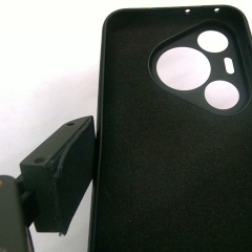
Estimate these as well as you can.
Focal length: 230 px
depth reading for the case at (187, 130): 9.1cm
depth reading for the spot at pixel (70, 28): 25.5cm
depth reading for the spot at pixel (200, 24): 11.4cm
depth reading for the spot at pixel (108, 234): 8.0cm
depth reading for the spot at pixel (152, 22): 11.9cm
